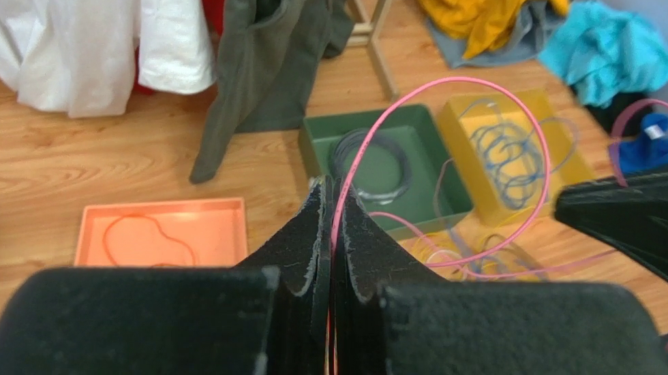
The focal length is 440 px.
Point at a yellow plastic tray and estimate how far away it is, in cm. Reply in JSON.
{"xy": [456, 125], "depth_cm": 67.2}
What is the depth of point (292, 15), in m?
0.47
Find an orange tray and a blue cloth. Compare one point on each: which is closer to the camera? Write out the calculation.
Orange tray: at (202, 222), depth ~ 56.2 cm
Blue cloth: at (607, 52), depth ~ 79.6 cm
Compare the depths: 56.2 < 79.6
Closer to the camera: orange tray
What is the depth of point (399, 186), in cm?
64.2
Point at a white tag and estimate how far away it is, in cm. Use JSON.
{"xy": [653, 131], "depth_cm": 74.6}
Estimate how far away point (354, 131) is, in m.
0.67
